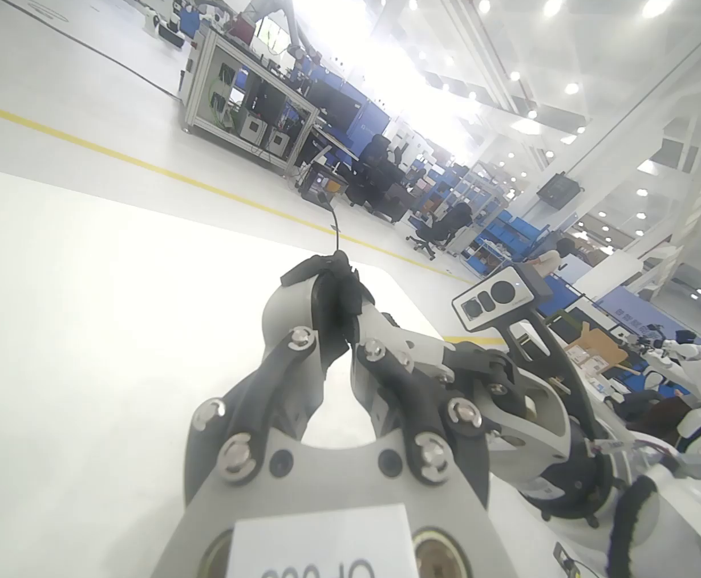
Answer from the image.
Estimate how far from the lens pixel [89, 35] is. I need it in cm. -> 294.1 cm.
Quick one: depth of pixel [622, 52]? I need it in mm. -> 4873 mm.
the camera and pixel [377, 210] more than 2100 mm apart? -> Yep.
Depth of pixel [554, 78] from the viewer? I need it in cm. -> 584.3 cm.
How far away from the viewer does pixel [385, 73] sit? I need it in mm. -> 6105 mm.
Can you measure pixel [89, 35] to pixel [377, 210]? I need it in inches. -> 172.6 in.
